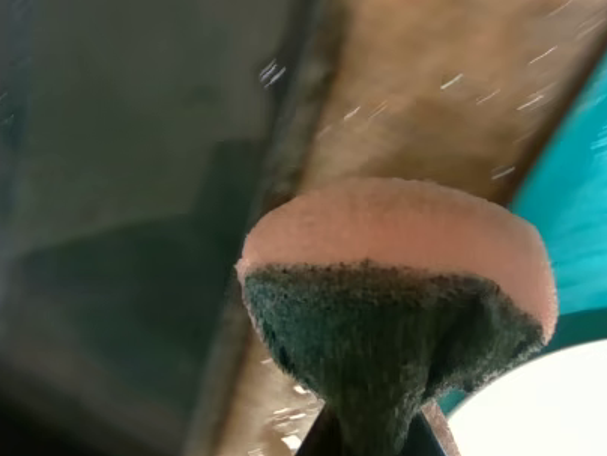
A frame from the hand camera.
the depth at pixel (206, 27)? [m] Return JSON.
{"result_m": 0.196}

the depth at pixel (54, 119)? [m] Return JSON.
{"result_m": 0.239}

the depth at pixel (367, 66)? [m] Return JSON.
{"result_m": 0.177}

the depth at pixel (105, 432)? [m] Return JSON.
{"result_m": 0.268}

the depth at pixel (41, 66)? [m] Return JSON.
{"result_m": 0.236}

the depth at pixel (598, 220)? [m] Return JSON.
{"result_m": 0.149}

Please determine how far apart pixel (105, 432) and pixel (54, 119) are. [m] Return JSON.
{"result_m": 0.159}

What is the distance between pixel (598, 220) and pixel (75, 69), measured point to point? [m] Return JSON.
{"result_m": 0.220}

